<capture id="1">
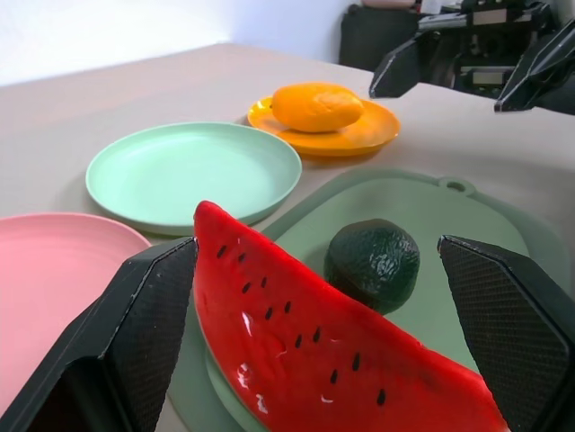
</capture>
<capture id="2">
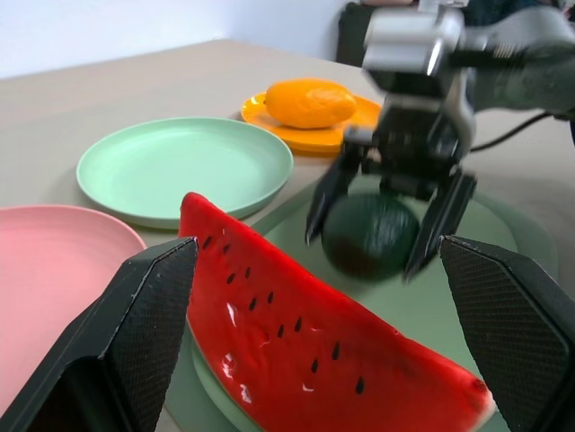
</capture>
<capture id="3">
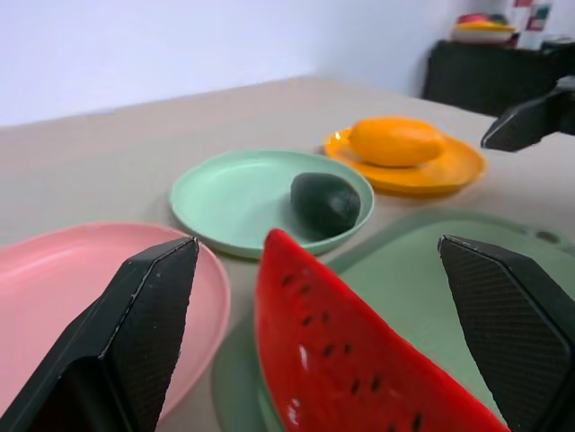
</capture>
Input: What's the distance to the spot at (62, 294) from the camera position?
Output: 247 mm.
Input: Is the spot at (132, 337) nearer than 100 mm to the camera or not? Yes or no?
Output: Yes.
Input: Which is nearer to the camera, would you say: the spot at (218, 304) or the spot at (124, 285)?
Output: The spot at (124, 285).
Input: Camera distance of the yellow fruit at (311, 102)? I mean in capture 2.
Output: 415 mm.
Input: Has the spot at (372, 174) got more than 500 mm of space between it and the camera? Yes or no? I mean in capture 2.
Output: No.
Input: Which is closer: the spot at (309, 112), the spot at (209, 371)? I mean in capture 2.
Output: The spot at (209, 371).
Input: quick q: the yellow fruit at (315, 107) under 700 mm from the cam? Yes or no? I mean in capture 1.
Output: Yes.
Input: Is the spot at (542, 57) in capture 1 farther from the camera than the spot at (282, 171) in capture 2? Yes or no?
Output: No.
